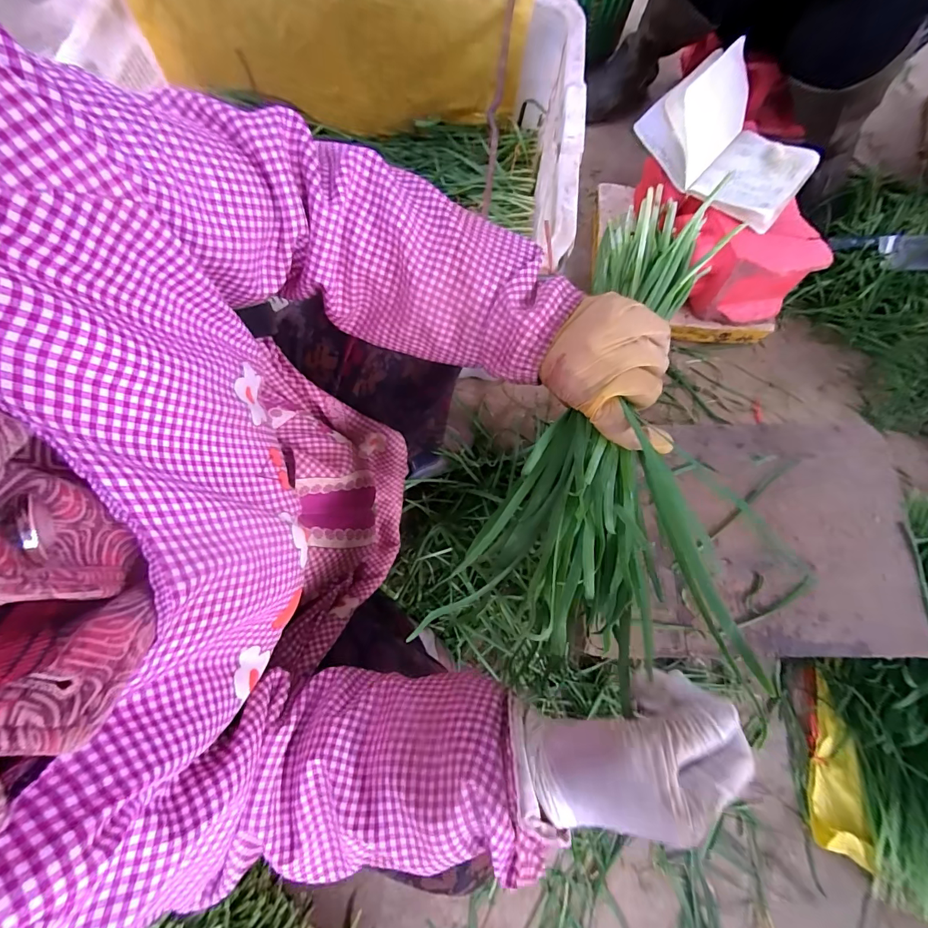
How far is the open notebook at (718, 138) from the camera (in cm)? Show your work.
Edges: (683, 78), (782, 211)
Physical span ~ 27.1 cm
Span in pixels = sqrt((782 - 683)**2 + (211 - 78)**2) = 166 px
Focal length ~ 420 px
Depth = focal length * physical span / span in pixels = 420 * 27.1 / 166 = 68.6 cm
